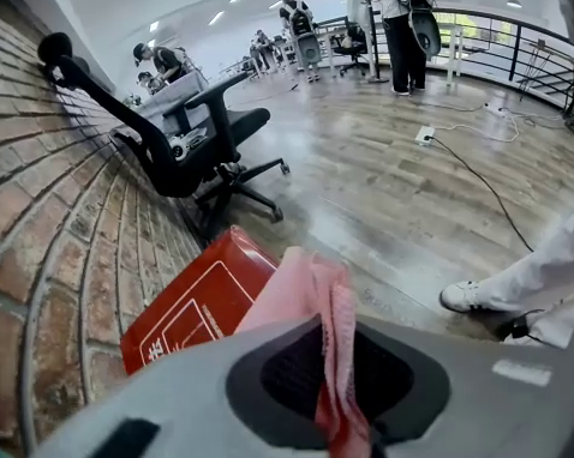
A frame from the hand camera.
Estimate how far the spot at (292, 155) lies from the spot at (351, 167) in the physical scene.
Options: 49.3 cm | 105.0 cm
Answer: 49.3 cm
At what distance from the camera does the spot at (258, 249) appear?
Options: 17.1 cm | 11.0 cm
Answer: 17.1 cm
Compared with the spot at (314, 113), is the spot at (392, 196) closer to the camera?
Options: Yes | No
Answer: Yes
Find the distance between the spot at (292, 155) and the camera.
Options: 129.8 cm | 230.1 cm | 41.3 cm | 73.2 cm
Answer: 129.8 cm
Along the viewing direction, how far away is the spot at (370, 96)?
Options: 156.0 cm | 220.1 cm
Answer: 156.0 cm
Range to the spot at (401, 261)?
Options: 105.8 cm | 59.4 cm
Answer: 59.4 cm
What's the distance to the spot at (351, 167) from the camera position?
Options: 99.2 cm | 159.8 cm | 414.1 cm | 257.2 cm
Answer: 99.2 cm
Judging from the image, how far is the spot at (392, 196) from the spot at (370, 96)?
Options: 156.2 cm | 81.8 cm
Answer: 156.2 cm
